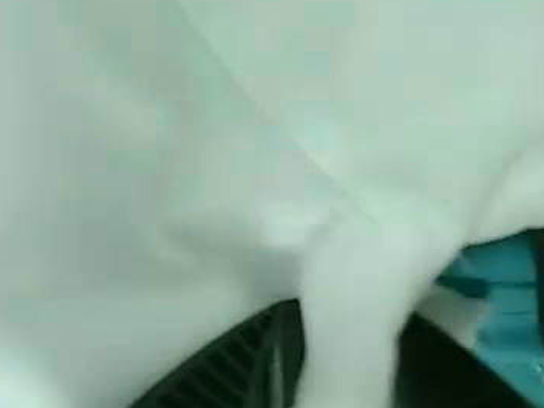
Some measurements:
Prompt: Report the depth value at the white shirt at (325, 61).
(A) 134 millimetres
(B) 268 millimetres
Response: A

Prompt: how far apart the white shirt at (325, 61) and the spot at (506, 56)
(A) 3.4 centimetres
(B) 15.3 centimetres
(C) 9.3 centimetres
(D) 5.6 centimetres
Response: A

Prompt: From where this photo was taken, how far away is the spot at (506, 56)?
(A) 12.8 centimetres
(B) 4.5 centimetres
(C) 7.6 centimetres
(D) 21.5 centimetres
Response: A

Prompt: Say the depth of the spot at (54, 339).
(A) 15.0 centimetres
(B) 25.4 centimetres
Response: A

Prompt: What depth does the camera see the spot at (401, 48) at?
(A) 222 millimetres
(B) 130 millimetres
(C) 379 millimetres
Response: B

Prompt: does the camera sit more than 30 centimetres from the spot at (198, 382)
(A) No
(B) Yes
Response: A

